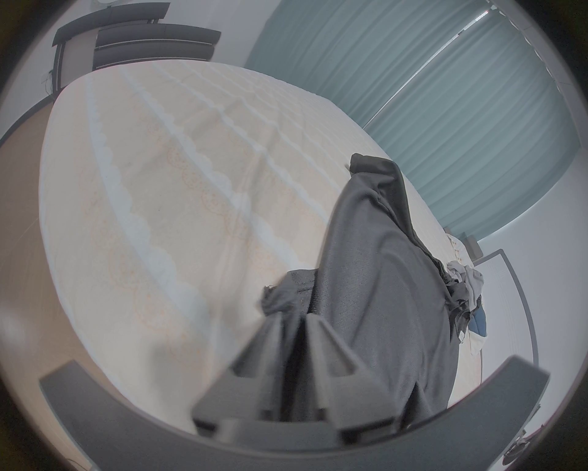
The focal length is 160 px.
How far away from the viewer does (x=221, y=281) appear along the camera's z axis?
90 mm

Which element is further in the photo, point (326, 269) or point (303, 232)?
point (303, 232)

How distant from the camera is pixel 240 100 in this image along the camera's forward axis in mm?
220

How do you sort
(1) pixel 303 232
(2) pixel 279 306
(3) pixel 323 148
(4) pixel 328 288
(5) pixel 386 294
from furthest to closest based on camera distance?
1. (3) pixel 323 148
2. (5) pixel 386 294
3. (1) pixel 303 232
4. (4) pixel 328 288
5. (2) pixel 279 306

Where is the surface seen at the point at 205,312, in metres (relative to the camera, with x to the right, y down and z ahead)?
(-0.049, 0.044, 0.077)

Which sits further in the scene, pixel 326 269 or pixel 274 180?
pixel 274 180

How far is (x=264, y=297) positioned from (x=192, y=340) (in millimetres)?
50

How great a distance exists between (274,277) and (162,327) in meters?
0.076

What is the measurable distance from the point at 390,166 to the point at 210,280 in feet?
1.047

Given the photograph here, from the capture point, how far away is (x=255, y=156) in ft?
0.534

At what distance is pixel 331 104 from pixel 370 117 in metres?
0.526

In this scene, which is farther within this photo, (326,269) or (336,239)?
(336,239)

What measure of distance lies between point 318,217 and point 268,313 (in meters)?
0.109

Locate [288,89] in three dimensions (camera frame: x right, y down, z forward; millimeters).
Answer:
(-16, -571, 487)

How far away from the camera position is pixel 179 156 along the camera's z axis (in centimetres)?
11.1

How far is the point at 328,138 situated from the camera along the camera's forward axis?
32.9cm

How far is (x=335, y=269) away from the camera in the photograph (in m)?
0.131

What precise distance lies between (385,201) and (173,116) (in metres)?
0.358

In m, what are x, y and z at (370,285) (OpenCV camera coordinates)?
(0.082, 0.053, 0.154)

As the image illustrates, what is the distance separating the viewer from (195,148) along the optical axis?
12.4 cm

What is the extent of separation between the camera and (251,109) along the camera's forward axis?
21.9 centimetres

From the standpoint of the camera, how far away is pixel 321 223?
163mm

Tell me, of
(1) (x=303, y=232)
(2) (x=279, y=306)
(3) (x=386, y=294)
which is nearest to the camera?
(2) (x=279, y=306)
